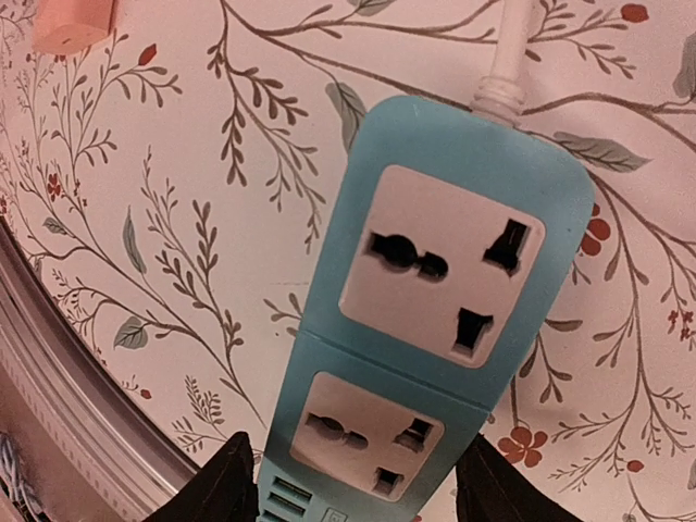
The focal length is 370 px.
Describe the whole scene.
A teal power strip with pale socket panels lies on a light surface patterned with leafy branches and red flowers, and a pale cord runs from its far end. Two dark gripper fingers are on either side of its near end. A pinkish-orange block sits in the top left corner, and a metallic-looking edge runs along the lower left.
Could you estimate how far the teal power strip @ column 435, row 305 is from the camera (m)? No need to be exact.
Around 0.07 m.
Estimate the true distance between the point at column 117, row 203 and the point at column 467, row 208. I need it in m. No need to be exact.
They're about 0.14 m apart.
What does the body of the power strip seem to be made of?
It seems to be made of hard plastic.
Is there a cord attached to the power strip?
Yes, there is.
